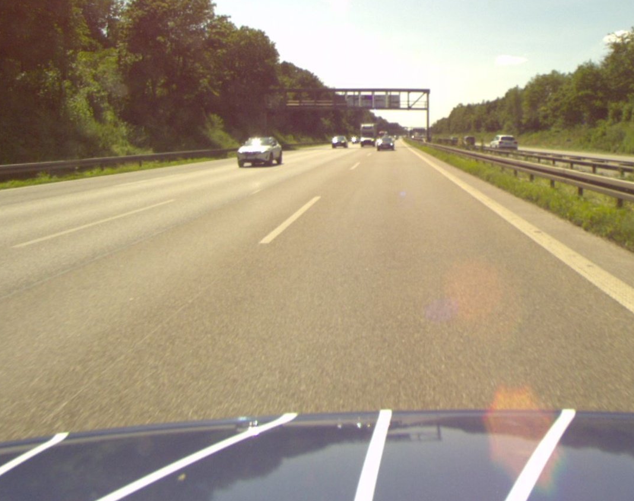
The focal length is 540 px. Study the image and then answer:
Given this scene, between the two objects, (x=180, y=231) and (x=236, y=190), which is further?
(x=236, y=190)

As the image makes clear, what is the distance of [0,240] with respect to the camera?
10.4 metres

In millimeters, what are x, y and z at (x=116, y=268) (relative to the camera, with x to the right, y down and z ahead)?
(-2591, 151, 7749)

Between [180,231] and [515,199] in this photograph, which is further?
[515,199]

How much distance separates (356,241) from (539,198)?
5.10m

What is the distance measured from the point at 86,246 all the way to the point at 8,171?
14172 millimetres

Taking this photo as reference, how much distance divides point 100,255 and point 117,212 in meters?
5.16

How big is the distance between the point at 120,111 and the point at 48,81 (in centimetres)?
697

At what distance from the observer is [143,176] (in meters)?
25.7

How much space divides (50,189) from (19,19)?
502 inches

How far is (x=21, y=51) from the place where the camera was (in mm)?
29965

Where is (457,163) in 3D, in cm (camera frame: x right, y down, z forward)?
(657, -401, 2411)

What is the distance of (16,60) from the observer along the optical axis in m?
29.8

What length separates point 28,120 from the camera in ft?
99.4

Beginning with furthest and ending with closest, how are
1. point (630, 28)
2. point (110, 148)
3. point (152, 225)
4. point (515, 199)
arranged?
point (630, 28) > point (110, 148) > point (515, 199) > point (152, 225)

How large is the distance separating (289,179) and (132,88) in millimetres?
30974

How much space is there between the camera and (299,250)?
26.8 feet

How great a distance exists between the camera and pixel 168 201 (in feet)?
49.7

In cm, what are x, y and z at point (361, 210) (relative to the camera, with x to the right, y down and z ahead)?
(105, -93, 1209)

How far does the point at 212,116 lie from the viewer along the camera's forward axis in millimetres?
62035

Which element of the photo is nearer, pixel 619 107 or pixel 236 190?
pixel 236 190

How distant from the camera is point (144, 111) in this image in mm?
43802

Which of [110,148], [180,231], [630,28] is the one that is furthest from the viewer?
[630,28]
